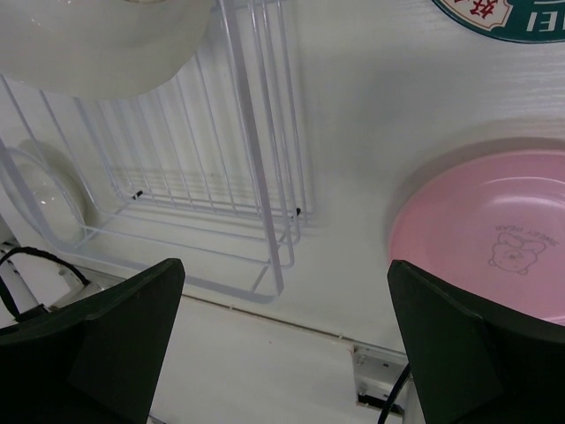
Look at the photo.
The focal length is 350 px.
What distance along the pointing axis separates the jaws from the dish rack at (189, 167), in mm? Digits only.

222

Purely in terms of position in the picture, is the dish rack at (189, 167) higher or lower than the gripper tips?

higher

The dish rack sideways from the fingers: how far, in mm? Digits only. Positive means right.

-109

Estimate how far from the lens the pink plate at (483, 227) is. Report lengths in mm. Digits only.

281

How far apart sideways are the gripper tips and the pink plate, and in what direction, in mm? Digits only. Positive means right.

162

